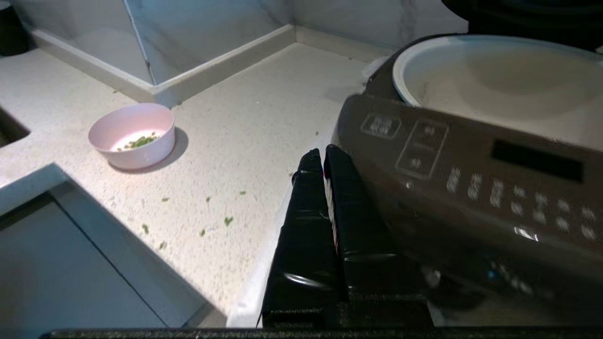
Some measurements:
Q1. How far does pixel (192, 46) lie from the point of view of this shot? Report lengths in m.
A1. 0.556 m or so.

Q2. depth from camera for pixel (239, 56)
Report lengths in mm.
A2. 643 mm or so.

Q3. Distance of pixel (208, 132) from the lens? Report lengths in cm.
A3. I'd say 50.4 cm.

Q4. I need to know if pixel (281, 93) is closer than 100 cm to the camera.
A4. Yes.

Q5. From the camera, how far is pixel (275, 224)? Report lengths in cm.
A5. The depth is 36.9 cm.

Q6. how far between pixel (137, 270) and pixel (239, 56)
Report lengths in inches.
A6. 21.2 in or so.

